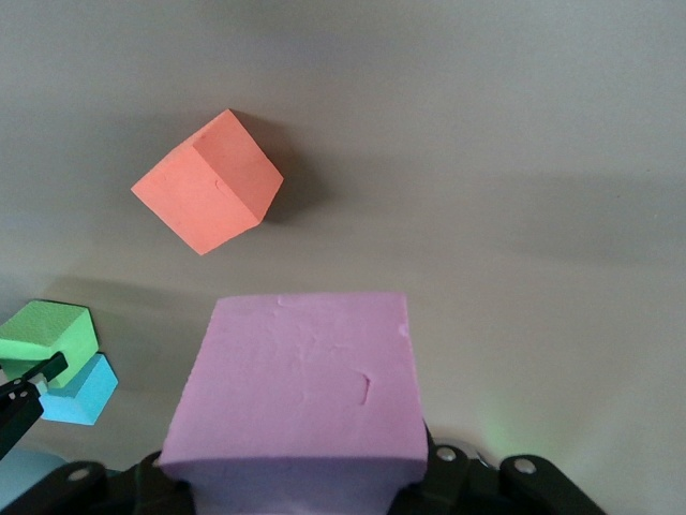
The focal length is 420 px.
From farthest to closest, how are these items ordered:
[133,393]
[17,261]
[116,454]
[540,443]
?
[116,454] → [133,393] → [540,443] → [17,261]

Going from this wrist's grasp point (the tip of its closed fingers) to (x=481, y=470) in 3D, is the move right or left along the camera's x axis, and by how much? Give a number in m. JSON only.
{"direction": "right", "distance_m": 0.048}

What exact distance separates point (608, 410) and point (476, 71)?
0.376m

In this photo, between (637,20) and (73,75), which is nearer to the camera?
(637,20)

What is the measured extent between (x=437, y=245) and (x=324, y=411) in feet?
0.787

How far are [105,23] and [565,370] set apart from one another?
0.461 m

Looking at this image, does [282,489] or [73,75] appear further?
[73,75]

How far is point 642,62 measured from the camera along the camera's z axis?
22.7 centimetres

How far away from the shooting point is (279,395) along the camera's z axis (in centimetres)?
10.6

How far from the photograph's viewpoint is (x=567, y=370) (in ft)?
1.292

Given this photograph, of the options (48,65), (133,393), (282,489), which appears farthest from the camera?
(133,393)

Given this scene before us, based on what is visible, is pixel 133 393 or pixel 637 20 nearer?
pixel 637 20

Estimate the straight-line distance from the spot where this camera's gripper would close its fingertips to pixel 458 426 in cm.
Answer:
37.2

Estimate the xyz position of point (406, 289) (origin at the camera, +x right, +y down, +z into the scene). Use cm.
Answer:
(5.2, 2.6, 35.7)

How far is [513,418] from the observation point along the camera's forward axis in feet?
1.497

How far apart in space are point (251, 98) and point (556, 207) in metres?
0.222

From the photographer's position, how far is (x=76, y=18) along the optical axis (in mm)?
256

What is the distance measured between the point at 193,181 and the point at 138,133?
0.307 feet

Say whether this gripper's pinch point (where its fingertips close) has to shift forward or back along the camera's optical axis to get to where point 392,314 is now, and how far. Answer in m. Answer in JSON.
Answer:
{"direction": "back", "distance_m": 0.031}

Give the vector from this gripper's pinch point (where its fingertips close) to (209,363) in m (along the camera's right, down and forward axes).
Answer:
(-0.028, -0.030, -0.047)

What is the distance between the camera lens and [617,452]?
1.538 ft

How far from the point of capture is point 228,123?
27.0 cm

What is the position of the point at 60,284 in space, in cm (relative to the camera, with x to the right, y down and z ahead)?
(-29.5, 2.6, 42.4)

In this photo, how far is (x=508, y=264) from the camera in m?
0.326

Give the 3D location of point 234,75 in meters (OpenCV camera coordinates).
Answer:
(-0.071, -0.118, 0.264)

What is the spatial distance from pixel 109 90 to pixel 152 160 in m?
0.053

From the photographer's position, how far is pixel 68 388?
433mm
